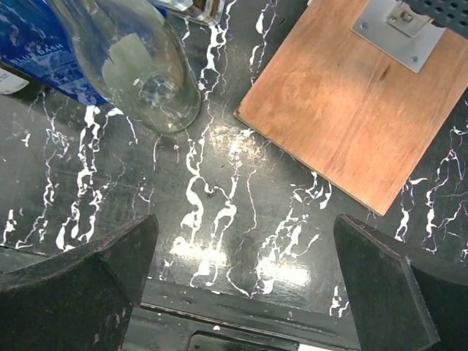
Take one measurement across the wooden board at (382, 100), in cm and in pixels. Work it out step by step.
Real span ≈ 21.8 cm
Edges: (286, 39), (435, 135)
Span in the image = sqrt((435 - 286)^2 + (135 - 39)^2) = 177 px
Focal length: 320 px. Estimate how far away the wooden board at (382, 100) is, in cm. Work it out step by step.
Depth = focal length * real span / span in the image = 320 * 21.8 / 177 = 39.4 cm
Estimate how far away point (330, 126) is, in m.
0.385
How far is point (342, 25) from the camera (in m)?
0.389
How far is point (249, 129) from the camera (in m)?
0.395
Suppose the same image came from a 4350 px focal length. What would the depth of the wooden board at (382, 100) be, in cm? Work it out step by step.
Depth = focal length * real span / span in the image = 4350 * 21.8 / 177 = 535.8 cm
